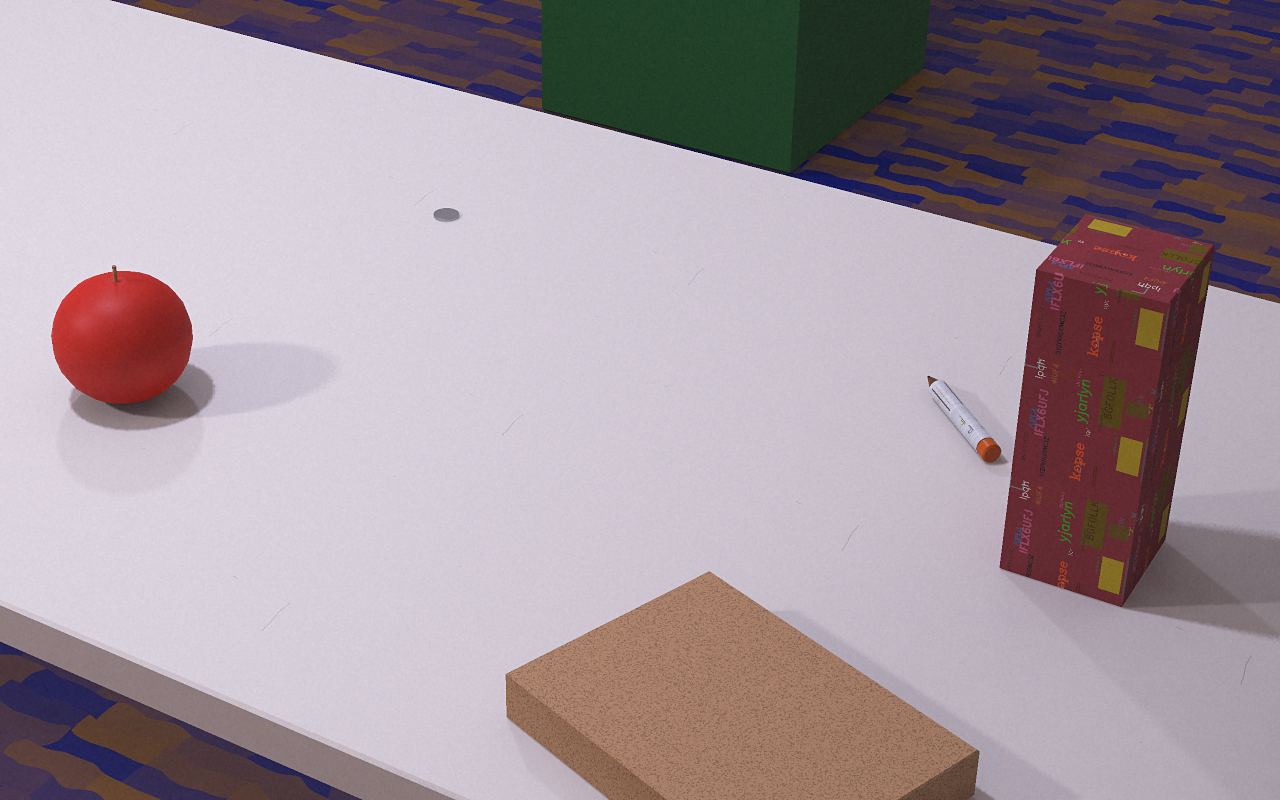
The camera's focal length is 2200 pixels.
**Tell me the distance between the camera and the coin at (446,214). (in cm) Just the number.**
156

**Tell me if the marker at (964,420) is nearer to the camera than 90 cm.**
No

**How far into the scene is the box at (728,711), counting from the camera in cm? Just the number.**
105

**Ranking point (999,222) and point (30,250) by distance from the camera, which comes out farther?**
point (999,222)

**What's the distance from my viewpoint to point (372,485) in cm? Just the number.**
127

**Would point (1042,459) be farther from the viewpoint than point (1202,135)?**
No

